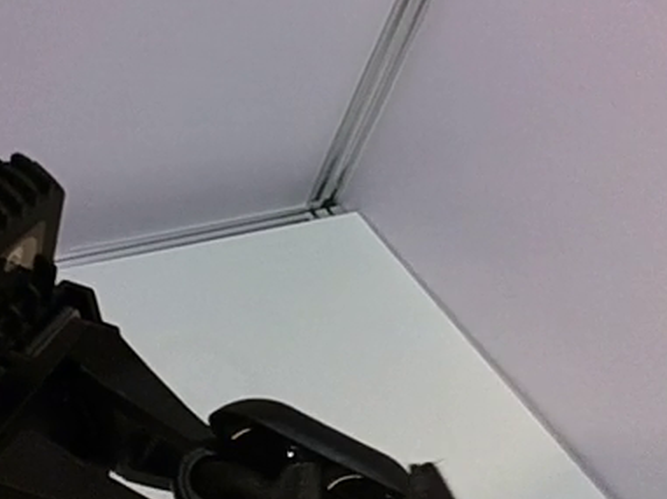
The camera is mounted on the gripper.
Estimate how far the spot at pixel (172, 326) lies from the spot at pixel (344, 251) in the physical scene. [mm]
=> 283 mm
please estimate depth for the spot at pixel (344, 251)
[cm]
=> 82.4 cm
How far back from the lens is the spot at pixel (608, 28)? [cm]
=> 54.6 cm
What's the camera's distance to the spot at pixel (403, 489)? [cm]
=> 15.3 cm
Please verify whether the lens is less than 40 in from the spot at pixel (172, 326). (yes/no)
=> yes
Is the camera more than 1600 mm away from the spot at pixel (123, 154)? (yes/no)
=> no
